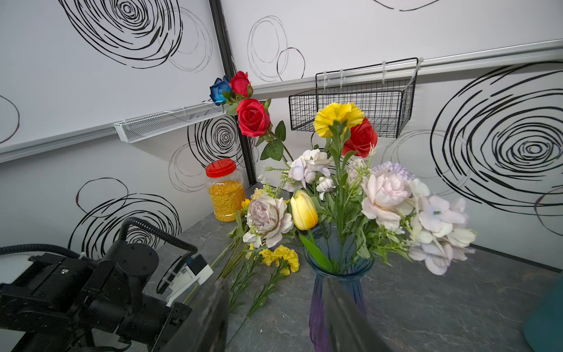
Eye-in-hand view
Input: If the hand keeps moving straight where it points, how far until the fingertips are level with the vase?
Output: Still 14.1 cm.
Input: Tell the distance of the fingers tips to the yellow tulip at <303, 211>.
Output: Estimated at 15.2 cm.
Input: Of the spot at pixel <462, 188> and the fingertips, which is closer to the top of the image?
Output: The spot at pixel <462, 188> is closer to the top edge than the fingertips.
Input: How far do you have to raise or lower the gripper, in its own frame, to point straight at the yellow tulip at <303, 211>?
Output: It's 5.8 cm down.
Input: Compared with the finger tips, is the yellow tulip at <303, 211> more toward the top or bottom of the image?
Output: The yellow tulip at <303, 211> is closer to the top edge than the finger tips.
